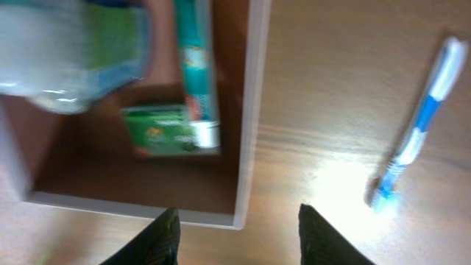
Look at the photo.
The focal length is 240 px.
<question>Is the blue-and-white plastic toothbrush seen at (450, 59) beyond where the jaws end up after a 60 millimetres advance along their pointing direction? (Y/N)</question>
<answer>Y</answer>
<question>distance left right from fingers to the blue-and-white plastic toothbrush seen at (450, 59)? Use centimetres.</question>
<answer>right: 18.4</answer>
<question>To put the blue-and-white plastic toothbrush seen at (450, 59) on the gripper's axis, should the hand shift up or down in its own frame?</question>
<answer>up</answer>
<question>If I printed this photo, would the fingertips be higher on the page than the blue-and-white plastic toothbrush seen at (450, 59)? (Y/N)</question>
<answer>N</answer>
